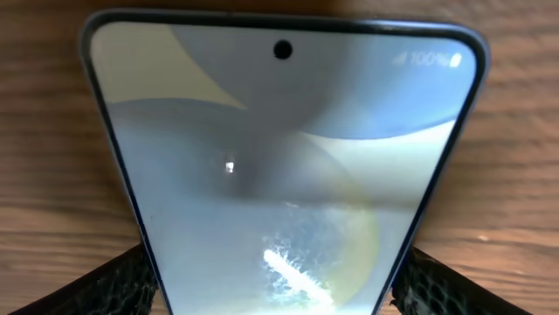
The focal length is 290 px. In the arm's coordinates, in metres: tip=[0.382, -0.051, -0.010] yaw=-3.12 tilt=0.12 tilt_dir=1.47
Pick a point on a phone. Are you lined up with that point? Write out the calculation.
Phone: pixel (284, 119)
Where the gripper would land: (277, 258)
Error right in the picture ≈ 0.002 m
Error up in the picture ≈ 0.054 m
Picture right, in the arm's axes = (cos(yaw), sin(yaw)) = (cos(-3.12), sin(-3.12)) = (-1.000, -0.022)
Picture up, in the arm's axes = (-sin(yaw), cos(yaw)) = (0.022, -1.000)
Move = error right × picture right + error up × picture up = 0.002 × (-1.000, -0.022) + 0.054 × (0.022, -1.000) = (-0.001, -0.054) m
New position = tip + move = (0.382, -0.051) + (-0.001, -0.054) = (0.381, -0.105) m
Distance to move = √((-0.001)² + (-0.054)²) = 0.054 m
Lined up (within 0.02 m)? 0.054 ≥ 0.02, so no
